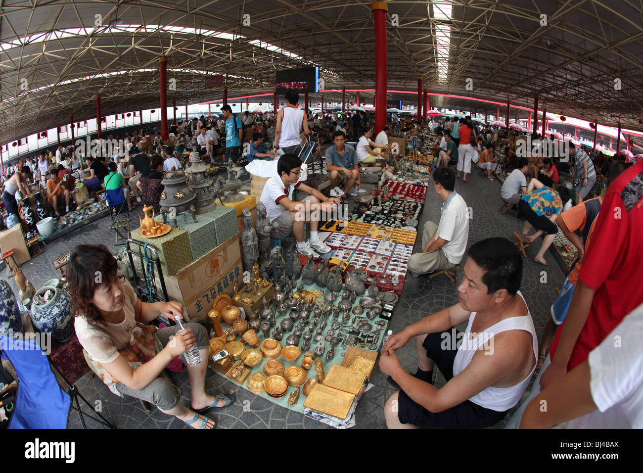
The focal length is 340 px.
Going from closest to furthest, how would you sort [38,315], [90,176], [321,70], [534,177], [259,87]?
[38,315]
[534,177]
[90,176]
[321,70]
[259,87]

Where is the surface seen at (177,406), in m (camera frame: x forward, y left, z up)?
(2.16, 0.93, -1.09)

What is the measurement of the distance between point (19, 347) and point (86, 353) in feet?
1.56

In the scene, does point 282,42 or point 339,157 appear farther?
point 282,42

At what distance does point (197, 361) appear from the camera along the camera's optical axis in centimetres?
232

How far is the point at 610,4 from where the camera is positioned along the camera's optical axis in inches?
336

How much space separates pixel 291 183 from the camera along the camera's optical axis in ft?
14.1

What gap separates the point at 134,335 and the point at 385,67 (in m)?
9.56

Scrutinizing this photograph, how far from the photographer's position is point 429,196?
302 inches

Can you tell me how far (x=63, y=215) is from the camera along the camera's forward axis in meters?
7.48

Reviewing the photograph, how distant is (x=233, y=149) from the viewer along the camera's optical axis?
9.05m

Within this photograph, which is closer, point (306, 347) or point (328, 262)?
point (306, 347)

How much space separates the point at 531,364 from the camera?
1658mm

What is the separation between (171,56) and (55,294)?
1879cm

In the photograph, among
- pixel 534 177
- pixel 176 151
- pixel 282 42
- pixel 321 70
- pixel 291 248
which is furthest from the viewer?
pixel 321 70

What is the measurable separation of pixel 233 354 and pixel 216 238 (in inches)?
43.7

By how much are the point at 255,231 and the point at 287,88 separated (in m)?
9.61

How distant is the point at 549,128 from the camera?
4072cm

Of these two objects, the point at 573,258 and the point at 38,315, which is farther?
the point at 573,258

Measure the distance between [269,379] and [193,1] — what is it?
12951 millimetres

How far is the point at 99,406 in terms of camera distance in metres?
2.50

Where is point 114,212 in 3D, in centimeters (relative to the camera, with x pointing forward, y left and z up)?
(633, 391, 44)

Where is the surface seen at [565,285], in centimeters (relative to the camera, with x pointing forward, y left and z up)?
(265, -193, -38)
